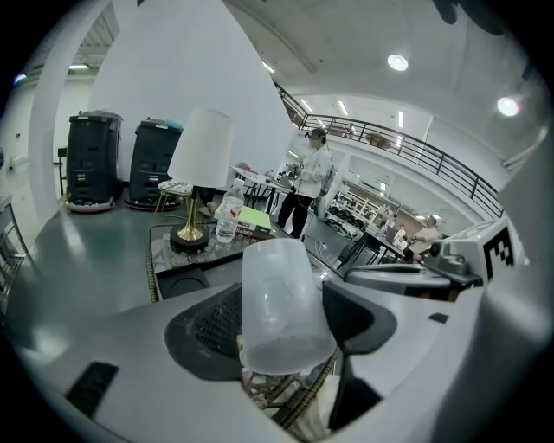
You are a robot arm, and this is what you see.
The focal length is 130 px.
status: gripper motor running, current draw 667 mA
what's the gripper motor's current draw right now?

667 mA

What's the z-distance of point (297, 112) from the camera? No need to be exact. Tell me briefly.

About 436cm from the camera.

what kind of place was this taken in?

it's a big, bright indoor space like a workshop or lab, with white walls and a railed upper level.

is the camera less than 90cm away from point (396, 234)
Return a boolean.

false

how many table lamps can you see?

just one

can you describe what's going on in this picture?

a cloudy plastic cup sits right in front of the camera, with a white-shaded lamp and a clear bottle on a table behind it. a person in a light top and dark pants stands further back, and two big dark cases are against the wall on the left. more people and equipment are in the background on the right.

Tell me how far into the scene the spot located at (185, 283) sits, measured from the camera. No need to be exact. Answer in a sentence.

The camera is 24cm from the spot located at (185, 283).

